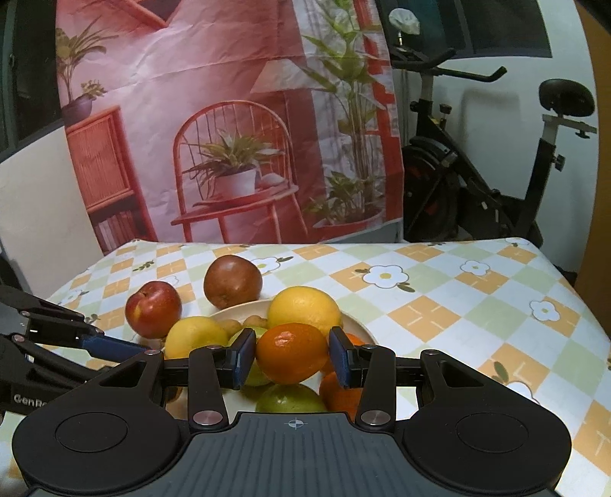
A gripper closing on the orange located at [291, 351] needs an opening of about 3.5 cm.
Between the beige plate located at [243, 401] and the red apple located at [153, 309], the one that comes first in depth is the beige plate.
Ranking the orange located at [291, 351] and the brownish-red fruit located at [232, 280] by depth, the farther comes out as the brownish-red fruit.
